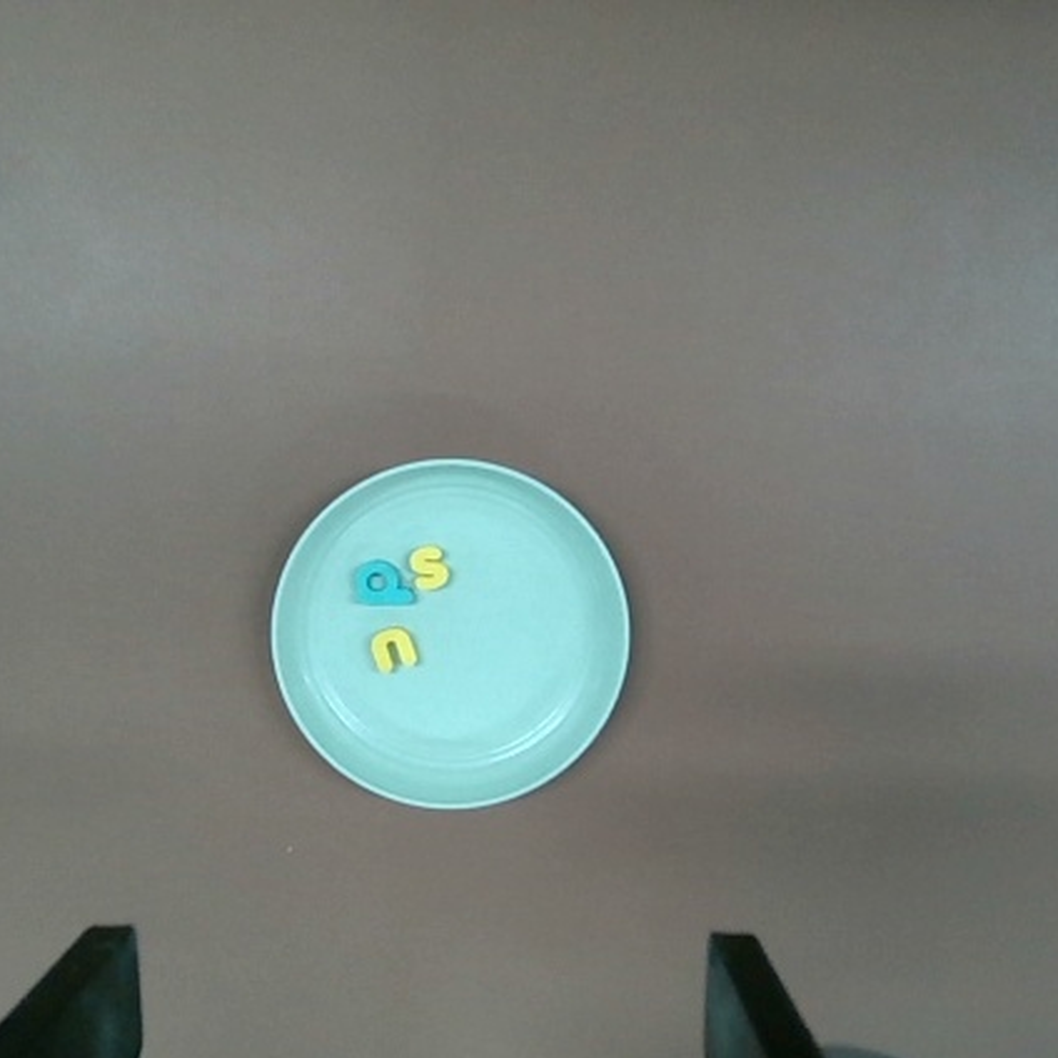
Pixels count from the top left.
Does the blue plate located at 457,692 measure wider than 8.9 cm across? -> yes
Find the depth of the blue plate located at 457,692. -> I'd say 56.3 cm.
